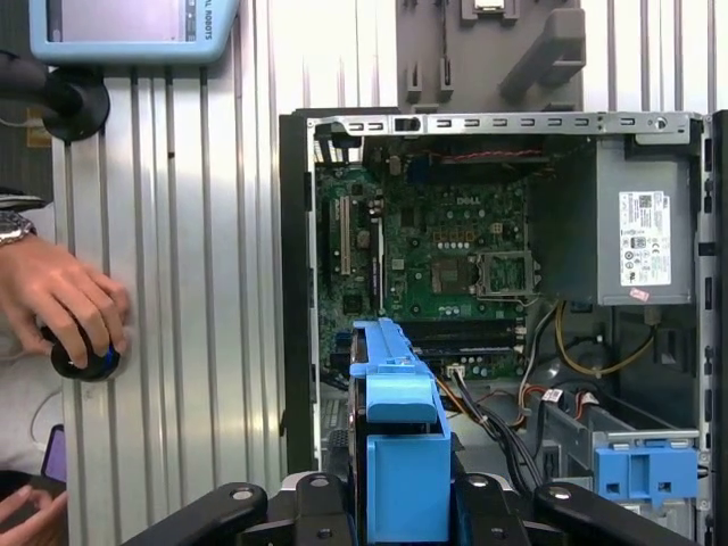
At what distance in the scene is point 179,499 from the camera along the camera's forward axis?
1.726 feet

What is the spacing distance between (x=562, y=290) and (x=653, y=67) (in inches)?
12.39

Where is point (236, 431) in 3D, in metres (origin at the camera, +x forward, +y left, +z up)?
(0.530, 0.147, -0.181)

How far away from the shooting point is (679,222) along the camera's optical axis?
37.0cm

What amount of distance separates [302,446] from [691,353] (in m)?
0.33

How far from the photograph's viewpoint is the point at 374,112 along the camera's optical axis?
37.4cm

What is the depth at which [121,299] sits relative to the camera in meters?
0.51

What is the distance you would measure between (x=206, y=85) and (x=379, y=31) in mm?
211

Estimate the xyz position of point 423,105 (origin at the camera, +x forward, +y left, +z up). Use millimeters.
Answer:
(514, -71, 198)

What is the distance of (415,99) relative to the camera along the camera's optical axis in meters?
0.51

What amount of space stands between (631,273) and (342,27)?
1.334 ft

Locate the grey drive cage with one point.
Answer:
(619, 437)

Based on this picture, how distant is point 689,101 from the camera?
0.53m

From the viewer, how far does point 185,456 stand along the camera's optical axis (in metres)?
0.53

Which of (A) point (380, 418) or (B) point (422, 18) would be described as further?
(B) point (422, 18)

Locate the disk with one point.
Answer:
[394, 421]

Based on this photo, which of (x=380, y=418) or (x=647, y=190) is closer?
(x=380, y=418)

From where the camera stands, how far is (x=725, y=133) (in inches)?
13.95

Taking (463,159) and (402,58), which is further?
(402,58)
